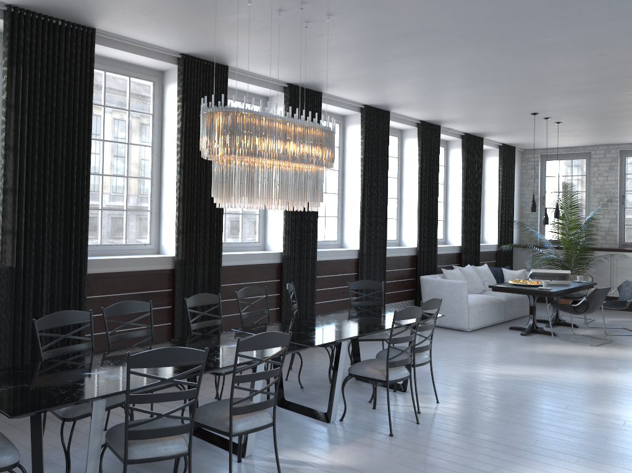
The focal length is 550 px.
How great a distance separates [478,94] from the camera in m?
7.06

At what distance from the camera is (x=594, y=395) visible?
525cm

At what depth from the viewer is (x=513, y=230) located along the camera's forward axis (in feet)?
38.5

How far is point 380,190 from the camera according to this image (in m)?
8.20

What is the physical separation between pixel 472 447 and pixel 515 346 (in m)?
3.63

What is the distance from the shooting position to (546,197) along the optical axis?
473 inches

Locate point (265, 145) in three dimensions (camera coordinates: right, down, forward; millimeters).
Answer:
(-356, -651, 3873)

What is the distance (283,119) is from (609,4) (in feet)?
8.72

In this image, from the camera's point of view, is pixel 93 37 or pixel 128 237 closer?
pixel 93 37

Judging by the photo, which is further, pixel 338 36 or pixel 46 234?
pixel 338 36

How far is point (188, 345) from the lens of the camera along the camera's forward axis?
3924 mm

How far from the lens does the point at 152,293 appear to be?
18.1ft

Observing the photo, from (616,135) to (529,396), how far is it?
6.94m

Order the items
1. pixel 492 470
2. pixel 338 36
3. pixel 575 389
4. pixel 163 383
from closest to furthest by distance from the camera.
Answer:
pixel 163 383, pixel 492 470, pixel 338 36, pixel 575 389

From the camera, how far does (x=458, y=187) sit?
33.7 feet

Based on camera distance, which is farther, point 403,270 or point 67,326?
point 403,270

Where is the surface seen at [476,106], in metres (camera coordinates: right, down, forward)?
(2.31, -1.87, 7.84)

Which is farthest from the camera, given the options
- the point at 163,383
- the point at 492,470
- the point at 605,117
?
the point at 605,117

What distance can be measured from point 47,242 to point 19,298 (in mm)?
507

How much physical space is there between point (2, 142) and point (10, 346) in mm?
1666

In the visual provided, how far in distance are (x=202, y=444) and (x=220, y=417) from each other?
0.88 meters

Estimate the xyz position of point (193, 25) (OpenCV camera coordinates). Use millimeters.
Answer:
(-1078, -1862, 4755)

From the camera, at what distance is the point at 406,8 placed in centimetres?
428
